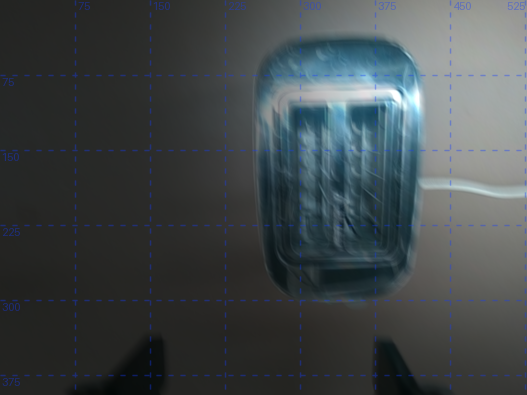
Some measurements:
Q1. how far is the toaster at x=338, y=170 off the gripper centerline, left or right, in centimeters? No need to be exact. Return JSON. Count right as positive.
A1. {"right_cm": 5}

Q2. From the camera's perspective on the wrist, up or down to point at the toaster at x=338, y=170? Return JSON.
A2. {"result": "up"}

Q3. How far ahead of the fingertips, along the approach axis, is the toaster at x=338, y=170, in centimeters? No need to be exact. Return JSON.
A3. {"result_cm": 18}

